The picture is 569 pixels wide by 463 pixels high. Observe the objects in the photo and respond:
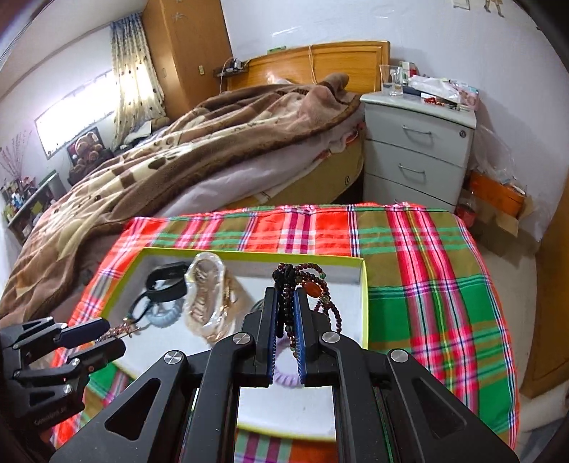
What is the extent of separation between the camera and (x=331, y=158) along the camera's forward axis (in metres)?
0.698

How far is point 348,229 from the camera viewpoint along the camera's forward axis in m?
0.263

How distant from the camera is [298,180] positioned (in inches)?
25.23

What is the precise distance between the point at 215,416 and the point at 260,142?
0.580 meters

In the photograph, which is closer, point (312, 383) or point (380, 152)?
point (312, 383)

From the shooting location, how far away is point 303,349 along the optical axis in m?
0.073

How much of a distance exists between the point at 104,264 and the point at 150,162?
0.555 m

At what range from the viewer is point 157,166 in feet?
2.263

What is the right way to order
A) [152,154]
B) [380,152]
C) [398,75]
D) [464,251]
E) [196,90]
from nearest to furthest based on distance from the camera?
[464,251]
[398,75]
[380,152]
[152,154]
[196,90]

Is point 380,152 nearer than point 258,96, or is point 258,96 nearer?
point 380,152

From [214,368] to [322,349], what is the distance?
0.132 ft

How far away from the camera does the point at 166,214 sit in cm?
46.1

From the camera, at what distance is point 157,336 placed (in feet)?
0.614

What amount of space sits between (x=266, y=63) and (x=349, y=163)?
113.4 cm

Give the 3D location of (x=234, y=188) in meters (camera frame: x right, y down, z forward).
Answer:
(-0.120, -0.105, 0.518)

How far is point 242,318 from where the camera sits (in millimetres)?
194

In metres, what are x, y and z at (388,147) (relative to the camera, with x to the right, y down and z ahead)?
(0.360, -0.293, 0.671)

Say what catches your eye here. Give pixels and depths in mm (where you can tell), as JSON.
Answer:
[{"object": "dark-red beaded bracelet", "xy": [313, 286]}, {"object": "green-rimmed tray", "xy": [365, 303], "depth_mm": 158}]
